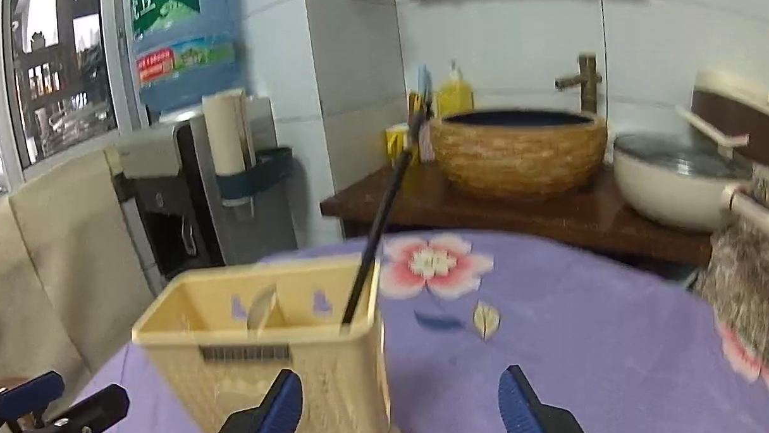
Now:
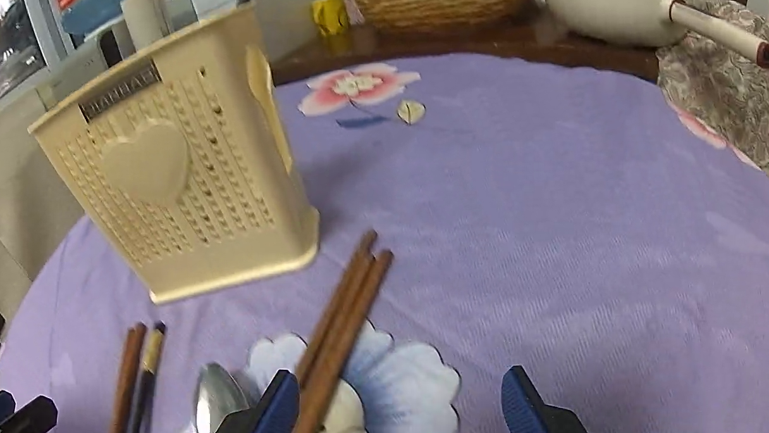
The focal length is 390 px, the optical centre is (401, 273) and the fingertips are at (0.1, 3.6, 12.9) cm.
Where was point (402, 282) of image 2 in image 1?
out of view
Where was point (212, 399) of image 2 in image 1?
out of view
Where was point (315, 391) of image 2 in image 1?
out of view
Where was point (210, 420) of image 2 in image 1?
out of view
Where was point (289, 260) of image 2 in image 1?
out of view
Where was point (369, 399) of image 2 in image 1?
out of view
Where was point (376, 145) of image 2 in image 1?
[452, 362]
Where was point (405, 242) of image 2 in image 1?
out of view
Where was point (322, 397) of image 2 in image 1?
out of view
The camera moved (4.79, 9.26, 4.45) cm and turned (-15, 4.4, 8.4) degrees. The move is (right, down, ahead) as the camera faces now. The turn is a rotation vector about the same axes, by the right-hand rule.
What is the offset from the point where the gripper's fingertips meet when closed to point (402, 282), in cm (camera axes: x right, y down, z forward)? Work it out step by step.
Match in image 1: out of view, so can't triangulate
Depth ≈ 21.0 cm
Right of the camera = (x − centre x) × depth ÷ focal length = (402 − 401) × 21.0 ÷ 390 = 0.1 cm
Down from the camera = (y − centre y) × depth ÷ focal length = (282 − 273) × 21.0 ÷ 390 = 0.5 cm
Offset = (right, down, depth) − fingertips = (0.1, 0.5, 21.0) − (0.1, 3.6, 12.9) = (0.0, -3.1, 8.1) cm
Between the fingers? no
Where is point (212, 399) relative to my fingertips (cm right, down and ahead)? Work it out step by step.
Match in image 1: out of view, so can't triangulate
Depth ≈ 15.5 cm
Right of the camera ≈ -8.6 cm
Down from the camera ≈ 5.7 cm
Offset = (right, down, depth) − fingertips = (-8.6, 5.7, 15.5) − (0.1, 3.6, 12.9) = (-8.7, 2.1, 2.6) cm
Between the fingers? no
